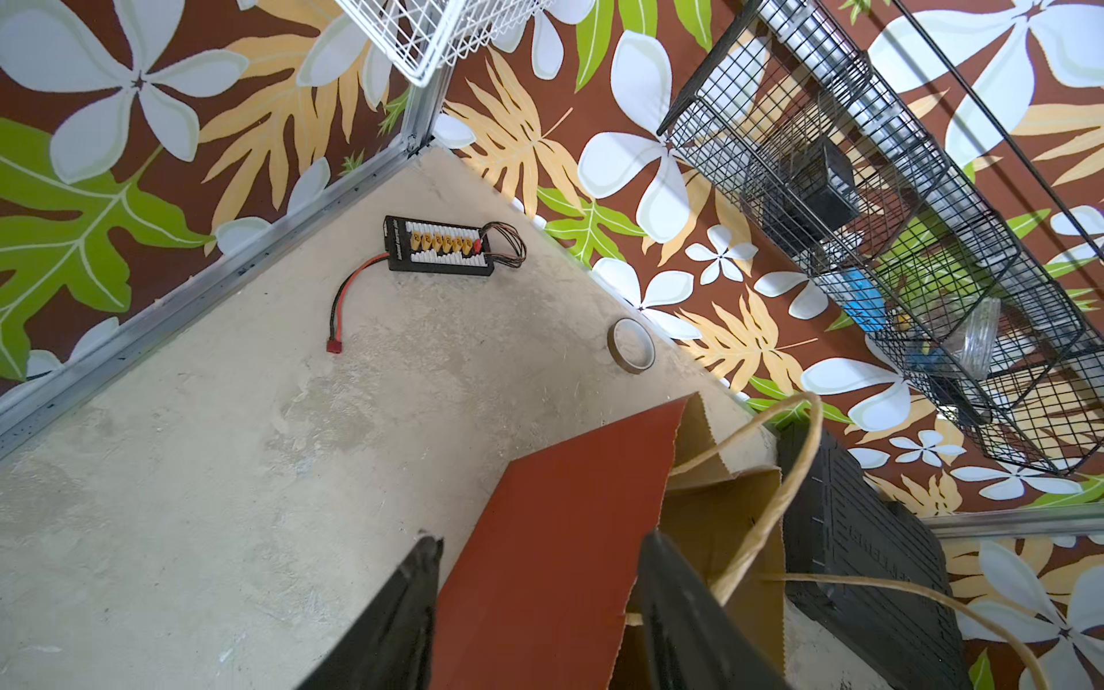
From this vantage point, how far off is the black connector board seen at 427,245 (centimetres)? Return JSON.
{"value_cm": 50.0}

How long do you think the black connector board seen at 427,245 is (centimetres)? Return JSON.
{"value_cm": 13.6}

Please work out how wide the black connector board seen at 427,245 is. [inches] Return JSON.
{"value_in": 2.6}

